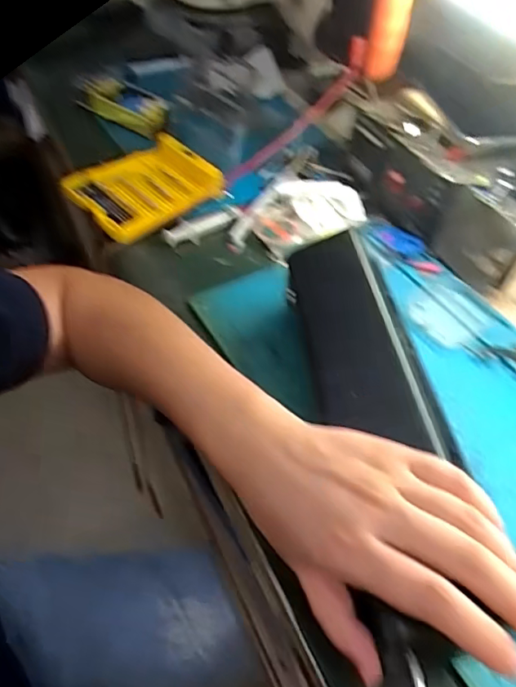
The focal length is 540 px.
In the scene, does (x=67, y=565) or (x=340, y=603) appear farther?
(x=67, y=565)

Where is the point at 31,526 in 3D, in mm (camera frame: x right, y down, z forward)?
(-452, 366, 1086)

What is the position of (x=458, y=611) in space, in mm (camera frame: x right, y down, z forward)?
(86, 115, 233)

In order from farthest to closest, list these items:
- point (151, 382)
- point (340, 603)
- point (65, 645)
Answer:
point (65, 645), point (151, 382), point (340, 603)

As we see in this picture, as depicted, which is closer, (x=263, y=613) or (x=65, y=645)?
(x=263, y=613)

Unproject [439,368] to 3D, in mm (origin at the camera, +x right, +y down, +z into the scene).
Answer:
(153, 21, 457)

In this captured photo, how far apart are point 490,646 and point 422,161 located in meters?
0.429

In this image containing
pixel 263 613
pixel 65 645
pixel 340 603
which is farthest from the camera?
pixel 65 645

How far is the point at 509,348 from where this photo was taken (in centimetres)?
48.0

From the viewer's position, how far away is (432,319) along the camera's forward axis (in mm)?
503

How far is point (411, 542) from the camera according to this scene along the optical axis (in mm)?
250

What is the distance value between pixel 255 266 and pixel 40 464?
83.2cm

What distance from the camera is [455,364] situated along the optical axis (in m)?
0.461

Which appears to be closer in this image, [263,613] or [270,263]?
[263,613]

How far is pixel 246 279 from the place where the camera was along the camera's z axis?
508 mm

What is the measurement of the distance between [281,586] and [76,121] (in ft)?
2.028

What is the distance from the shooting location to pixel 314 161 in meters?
0.645

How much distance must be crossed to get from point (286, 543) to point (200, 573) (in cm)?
30.4

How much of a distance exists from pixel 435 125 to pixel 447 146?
23 millimetres

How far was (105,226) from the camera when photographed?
0.542 m

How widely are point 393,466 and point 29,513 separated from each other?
1.009 m

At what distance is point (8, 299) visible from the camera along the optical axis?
1.308ft

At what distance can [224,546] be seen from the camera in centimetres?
49.6
